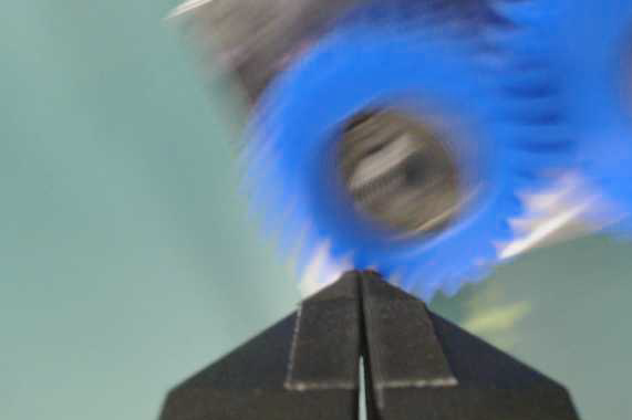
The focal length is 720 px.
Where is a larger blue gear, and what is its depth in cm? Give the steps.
Location: (396, 52)
Edges: (279, 77), (517, 195)
Size in the image = √((517 - 279)² + (195 - 77)²) = 266 px
Actual size ≈ 5.8 cm
Distance = focal length × actual size / size in the image = 720 × 5.8 / 266 = 15.7 cm
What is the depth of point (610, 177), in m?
0.166
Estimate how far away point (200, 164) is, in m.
0.239
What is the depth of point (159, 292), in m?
0.264
